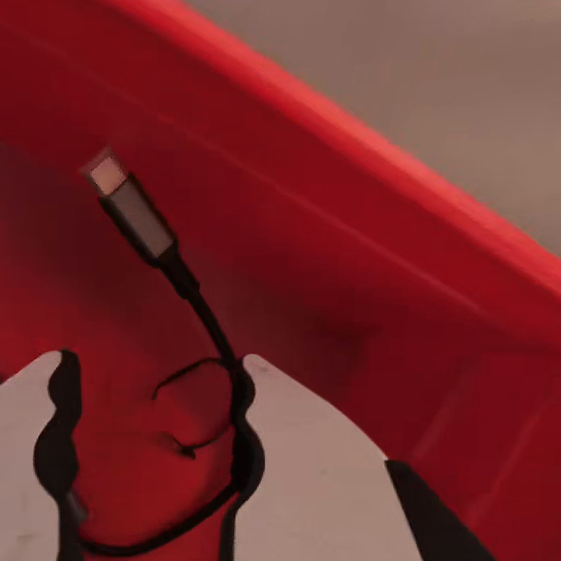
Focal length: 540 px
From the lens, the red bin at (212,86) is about 9.8 centimetres away.
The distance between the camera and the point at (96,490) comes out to 18.0 centimetres.
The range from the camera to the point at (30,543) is 6.5 centimetres.
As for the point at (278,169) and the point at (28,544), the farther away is the point at (278,169).
